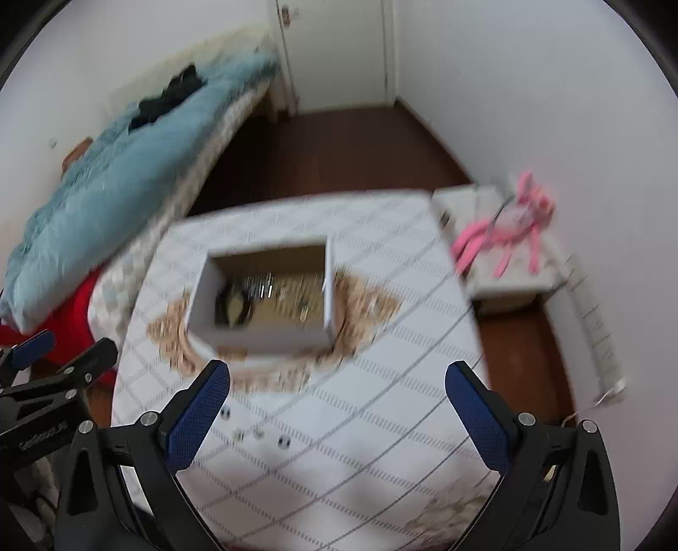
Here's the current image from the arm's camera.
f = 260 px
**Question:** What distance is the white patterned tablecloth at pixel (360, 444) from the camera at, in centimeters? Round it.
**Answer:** The white patterned tablecloth at pixel (360, 444) sits about 25 cm away.

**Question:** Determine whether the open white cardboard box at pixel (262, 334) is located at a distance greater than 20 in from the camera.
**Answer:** No

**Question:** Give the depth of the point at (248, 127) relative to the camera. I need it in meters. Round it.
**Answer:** Depth: 1.83 m.

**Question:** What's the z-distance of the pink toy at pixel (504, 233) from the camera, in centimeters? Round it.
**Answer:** 67 cm from the camera.

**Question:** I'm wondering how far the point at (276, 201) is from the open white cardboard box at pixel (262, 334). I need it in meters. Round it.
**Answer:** About 1.05 m apart.

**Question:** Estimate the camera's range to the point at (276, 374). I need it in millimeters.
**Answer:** Estimated at 308 mm.

